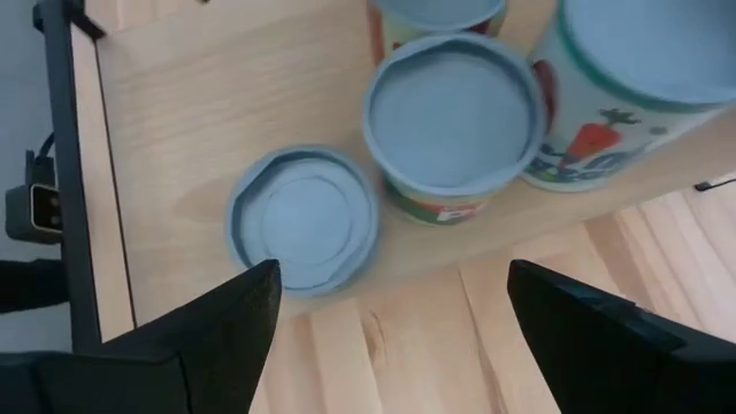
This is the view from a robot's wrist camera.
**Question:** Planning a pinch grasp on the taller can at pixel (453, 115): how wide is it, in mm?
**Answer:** Around 64 mm, I'd say.

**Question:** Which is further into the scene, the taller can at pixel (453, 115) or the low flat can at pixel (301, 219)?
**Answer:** My answer is the low flat can.

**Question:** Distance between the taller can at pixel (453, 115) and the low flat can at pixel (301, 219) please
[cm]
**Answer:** 7.5 cm or so.

